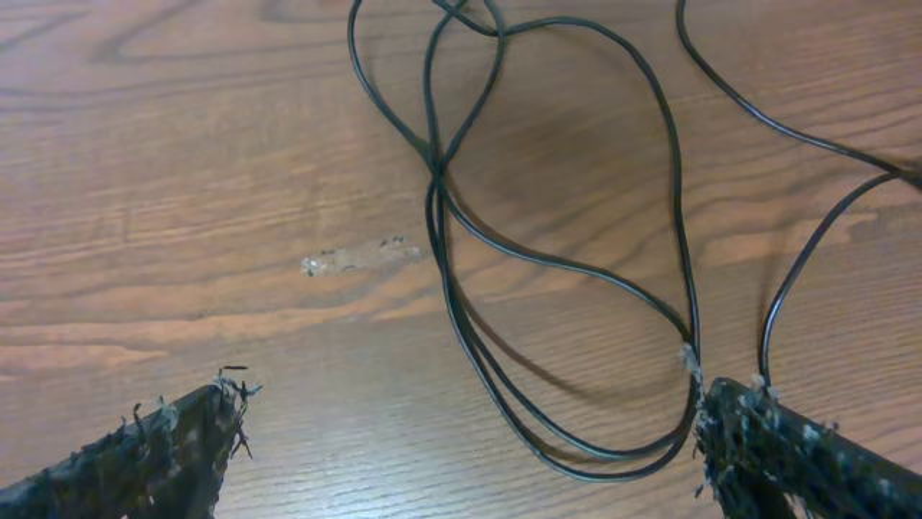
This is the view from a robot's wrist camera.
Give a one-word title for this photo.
Cable
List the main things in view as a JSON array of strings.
["thin dark cable", "wood-grain surface", "whitish mark on the surface", "two frayed dark gripper fingers"]
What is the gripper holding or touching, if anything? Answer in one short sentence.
The right finger seems to be touching or very near the dark cable, and nothing is clearly held between the fingers.
left shift needed to align gripper with the small whitish scuff at (360, 260)? Yes or no?
Yes.
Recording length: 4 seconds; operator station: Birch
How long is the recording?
4 seconds
If we only count the gripper's forward direction, how far is the small whitish scuff at (360, 260) from the fingertips?
8.7 inches.
